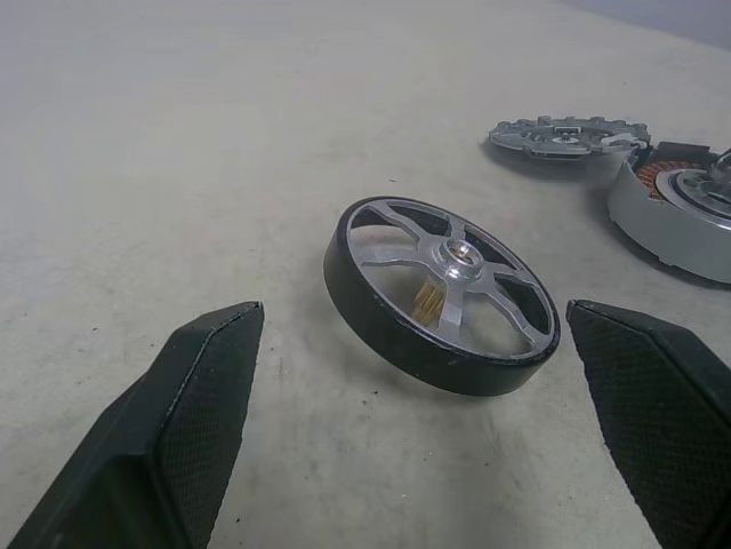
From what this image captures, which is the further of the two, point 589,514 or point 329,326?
point 329,326

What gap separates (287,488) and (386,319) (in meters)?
0.046

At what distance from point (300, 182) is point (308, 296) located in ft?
0.237

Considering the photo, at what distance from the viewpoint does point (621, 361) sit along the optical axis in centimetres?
8.1

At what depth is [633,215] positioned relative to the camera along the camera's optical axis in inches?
7.55

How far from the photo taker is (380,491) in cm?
10.7

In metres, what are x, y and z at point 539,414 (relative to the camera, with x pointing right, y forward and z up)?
(0.049, 0.126, -0.038)

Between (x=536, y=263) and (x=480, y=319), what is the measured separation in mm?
52

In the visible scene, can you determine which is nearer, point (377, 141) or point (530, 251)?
point (530, 251)

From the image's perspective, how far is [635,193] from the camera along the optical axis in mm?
191

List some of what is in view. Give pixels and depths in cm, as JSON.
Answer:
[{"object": "spoked rotor", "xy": [443, 294], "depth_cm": 13.2}]

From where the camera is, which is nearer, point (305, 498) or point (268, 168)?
point (305, 498)

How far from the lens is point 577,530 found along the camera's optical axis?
4.07 inches

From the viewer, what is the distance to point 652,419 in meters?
0.071

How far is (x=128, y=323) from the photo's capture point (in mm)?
133

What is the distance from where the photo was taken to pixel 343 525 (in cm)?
10.0

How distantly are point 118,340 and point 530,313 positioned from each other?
0.123m

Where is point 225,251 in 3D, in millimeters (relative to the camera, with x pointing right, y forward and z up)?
(-50, 161, 9)
